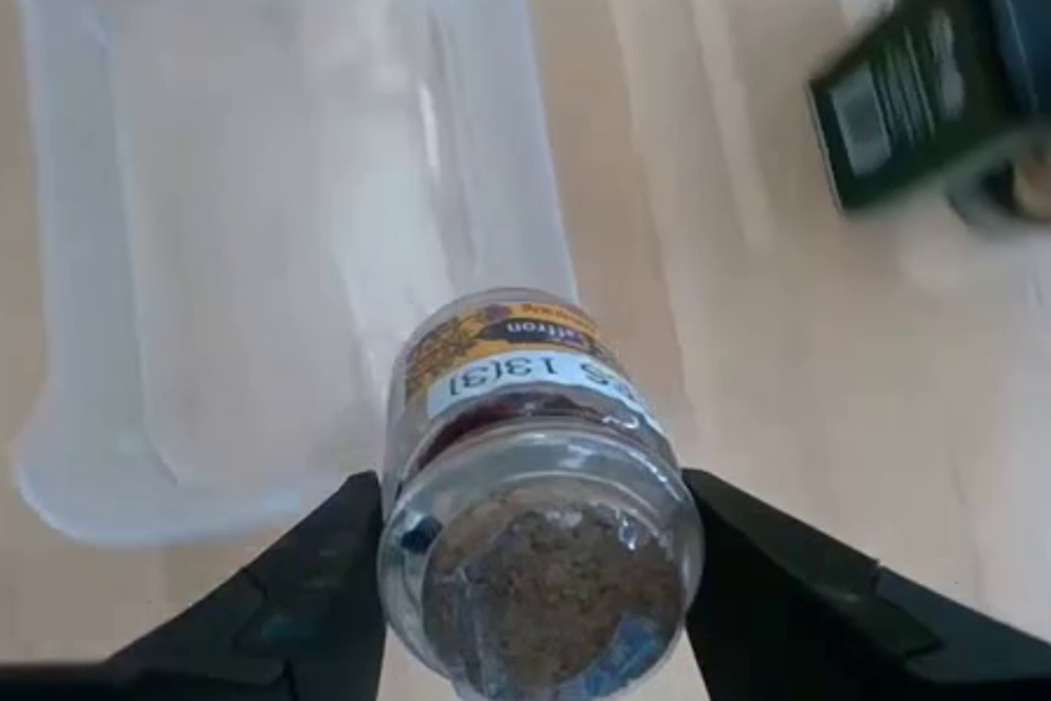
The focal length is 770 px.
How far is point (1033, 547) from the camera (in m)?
0.279
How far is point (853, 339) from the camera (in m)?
0.282
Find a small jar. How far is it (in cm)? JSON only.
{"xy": [540, 552], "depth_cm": 8.1}
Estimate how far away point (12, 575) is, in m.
0.247
